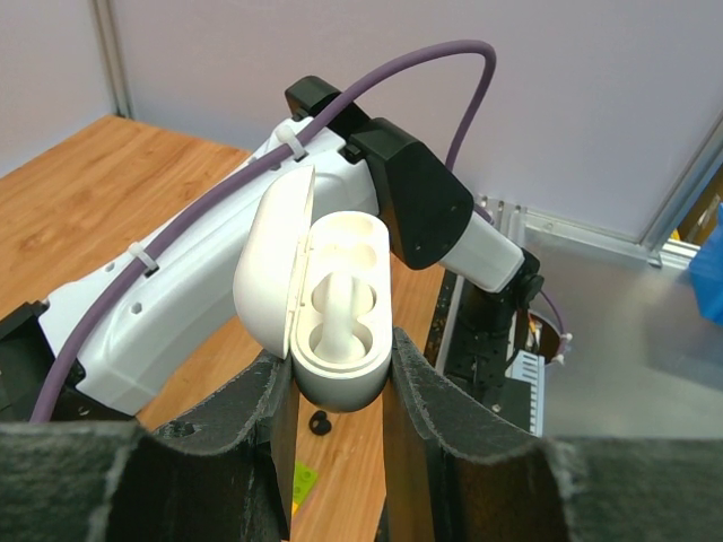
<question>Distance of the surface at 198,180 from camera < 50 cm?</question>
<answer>No.</answer>
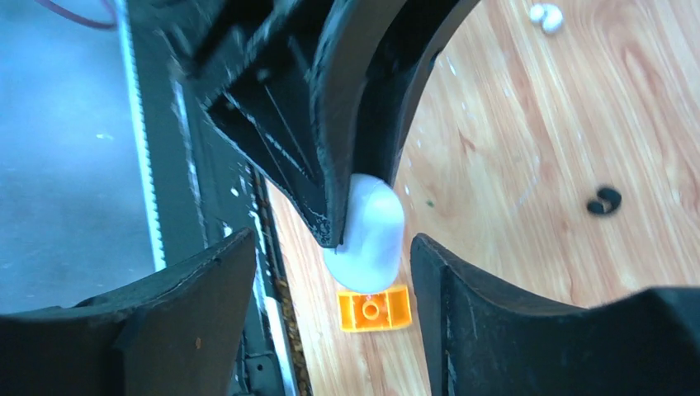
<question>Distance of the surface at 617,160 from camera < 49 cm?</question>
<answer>Yes.</answer>
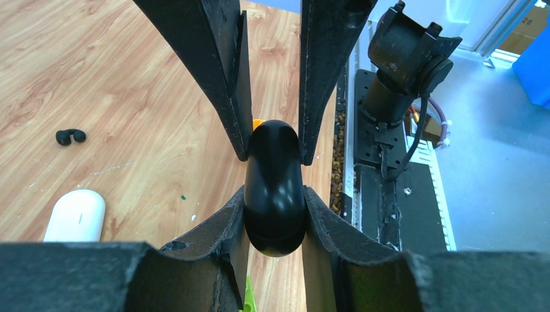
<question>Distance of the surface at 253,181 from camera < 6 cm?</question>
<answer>No.</answer>
